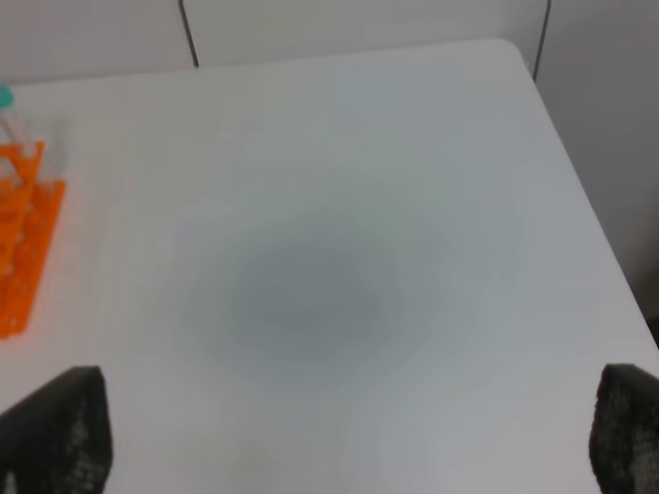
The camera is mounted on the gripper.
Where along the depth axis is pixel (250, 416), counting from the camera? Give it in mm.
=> Approx. 427 mm
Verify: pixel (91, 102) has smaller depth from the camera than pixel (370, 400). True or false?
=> False
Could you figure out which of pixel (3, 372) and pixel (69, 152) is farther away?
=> Pixel (69, 152)
